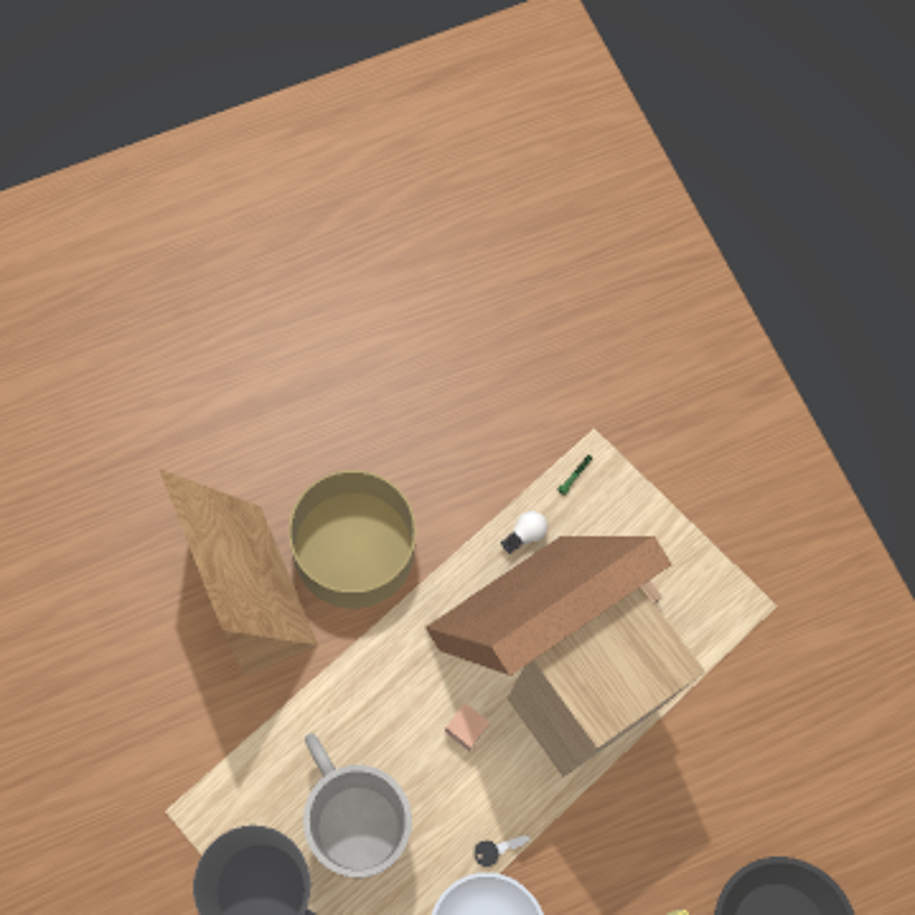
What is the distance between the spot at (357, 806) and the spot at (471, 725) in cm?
11.2

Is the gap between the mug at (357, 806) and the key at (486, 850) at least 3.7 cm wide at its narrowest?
yes

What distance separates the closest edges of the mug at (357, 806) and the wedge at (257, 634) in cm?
7.2

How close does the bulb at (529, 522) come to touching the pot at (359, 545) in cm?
7.2

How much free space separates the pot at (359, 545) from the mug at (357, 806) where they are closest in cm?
11.4

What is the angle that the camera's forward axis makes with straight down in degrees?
19

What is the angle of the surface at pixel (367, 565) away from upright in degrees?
90

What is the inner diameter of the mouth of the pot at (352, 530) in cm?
10.0

